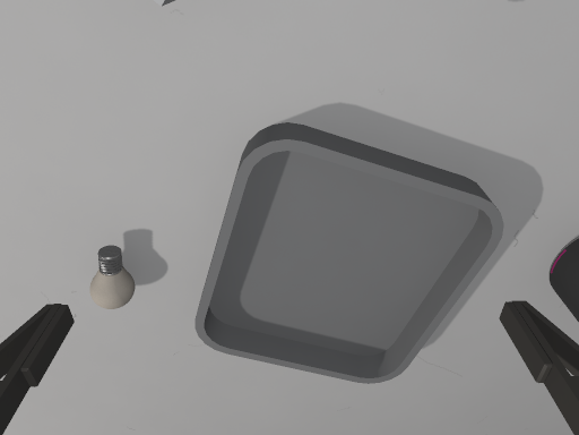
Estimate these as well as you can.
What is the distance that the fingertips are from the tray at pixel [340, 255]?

0.135 m.

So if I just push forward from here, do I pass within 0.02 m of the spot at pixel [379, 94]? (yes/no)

No.

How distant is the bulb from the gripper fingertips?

0.156 m.

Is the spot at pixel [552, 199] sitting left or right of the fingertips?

Right.

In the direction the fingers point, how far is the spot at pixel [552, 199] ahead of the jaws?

0.113 m.

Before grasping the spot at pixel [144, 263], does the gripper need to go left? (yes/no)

Yes.

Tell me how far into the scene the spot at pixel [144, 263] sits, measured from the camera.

0.241 m.

